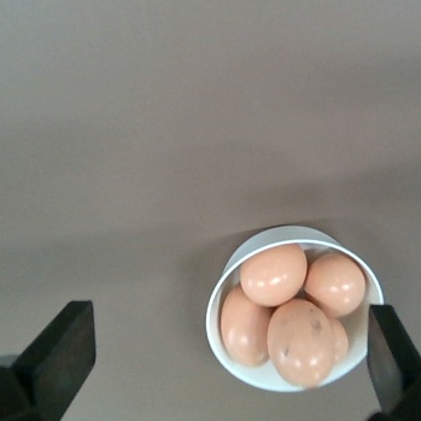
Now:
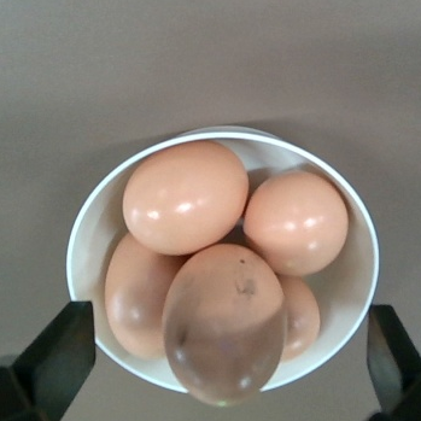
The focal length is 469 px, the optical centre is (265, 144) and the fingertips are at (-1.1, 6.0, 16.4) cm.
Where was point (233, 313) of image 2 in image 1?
[311, 339]
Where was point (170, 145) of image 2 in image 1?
[272, 248]
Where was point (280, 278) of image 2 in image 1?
[329, 318]
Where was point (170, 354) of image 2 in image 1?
[277, 361]
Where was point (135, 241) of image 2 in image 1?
[246, 299]
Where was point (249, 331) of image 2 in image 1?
[319, 349]
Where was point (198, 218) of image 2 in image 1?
[283, 286]
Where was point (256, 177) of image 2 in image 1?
[311, 260]
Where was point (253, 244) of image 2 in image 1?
[313, 299]
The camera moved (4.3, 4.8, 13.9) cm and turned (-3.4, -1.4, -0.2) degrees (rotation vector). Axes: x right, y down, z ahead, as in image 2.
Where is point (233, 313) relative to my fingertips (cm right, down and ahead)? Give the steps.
Same point in image 1: (311, 339)
Lens distortion: small
Corrected for the turn = (311, 339) rotated by (3.4, 1.4, 0.2) degrees = (321, 308)
Parallax in x = 321 - 233 = 88 px
Pixels from centre = 321 - 265 = 56 px
Depth = (focal length × move right - pixels from centre × move ahead) / parallax = (469 × 4.3 - 56 × 13.9) / 88 = (2016.7 - 778.4) / 88 = 1238.3 / 88 = 14.1 cm
Right of the camera = (x - centre x) × depth / focal length = (233 - 265) × 14.1 / 469 = -1.0 cm
Down from the camera = (y - centre y) × depth / focal length = (313 - 144) × 14.1 / 469 = 5.1 cm
From the fingertips = (right, down, depth) - fingertips = (-1.0, 5.1, 14.1) - (-1.1, 6.0, 16.4) = (0.1, -0.9, -2.3) cm
If I closed now, would that point be between the fingertips? maybe
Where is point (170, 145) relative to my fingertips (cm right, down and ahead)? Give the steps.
Same point in image 1: (272, 248)
Lens distortion: small
Corrected for the turn = (272, 248) rotated by (3.4, 1.4, 0.2) degrees = (283, 219)
Parallax in x = 283 - 170 = 113 px
Pixels from centre = 283 - 265 = 18 px
Depth = (focal length × move right - pixels from centre × move ahead) / parallax = (469 × 4.3 - 18 × 13.9) / 113 = (2016.7 - 250.2) / 113 = 1766.5 / 113 = 15.6 cm
Right of the camera = (x - centre x) × depth / focal length = (170 - 265) × 15.6 / 469 = -3.2 cm
Down from the camera = (y - centre y) × depth / focal length = (145 - 144) × 15.6 / 469 = 0.0 cm
From the fingertips = (right, down, depth) - fingertips = (-3.2, 0.0, 15.6) - (-1.1, 6.0, 16.4) = (-2.1, -6.0, -0.8) cm
If I closed now, would that point be between the fingertips? no
